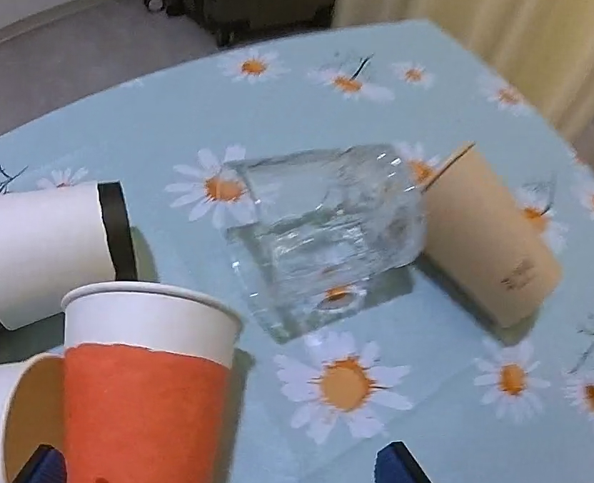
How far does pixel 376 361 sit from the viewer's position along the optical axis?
0.219 meters

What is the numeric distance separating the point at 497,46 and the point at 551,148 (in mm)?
612

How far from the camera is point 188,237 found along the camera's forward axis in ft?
0.796

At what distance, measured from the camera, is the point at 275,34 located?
1126 mm

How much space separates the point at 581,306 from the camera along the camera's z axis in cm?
26.6

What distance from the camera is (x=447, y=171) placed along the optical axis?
0.215 m

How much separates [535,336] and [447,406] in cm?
8.3

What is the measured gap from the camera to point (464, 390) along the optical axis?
0.715ft

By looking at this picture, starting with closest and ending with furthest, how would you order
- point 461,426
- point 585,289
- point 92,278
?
point 92,278, point 461,426, point 585,289

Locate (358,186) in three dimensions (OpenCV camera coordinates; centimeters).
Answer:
(2.8, -2.5, 19.7)

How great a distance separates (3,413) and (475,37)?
41.07 inches

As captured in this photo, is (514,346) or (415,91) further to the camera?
(415,91)

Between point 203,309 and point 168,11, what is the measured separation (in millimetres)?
1266

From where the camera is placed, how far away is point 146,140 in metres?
0.281

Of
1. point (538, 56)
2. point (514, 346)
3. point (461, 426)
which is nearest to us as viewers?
point (461, 426)

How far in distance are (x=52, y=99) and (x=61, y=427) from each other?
1.001 metres

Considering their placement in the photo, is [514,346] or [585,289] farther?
[585,289]

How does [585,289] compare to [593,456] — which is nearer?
[593,456]

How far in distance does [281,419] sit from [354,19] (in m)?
1.195

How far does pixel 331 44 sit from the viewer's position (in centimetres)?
38.1

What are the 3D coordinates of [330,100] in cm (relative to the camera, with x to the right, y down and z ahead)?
(2.8, -11.0, 33.0)

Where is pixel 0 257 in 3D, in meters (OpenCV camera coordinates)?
(-0.123, 0.001, 0.155)

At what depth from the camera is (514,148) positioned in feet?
1.128
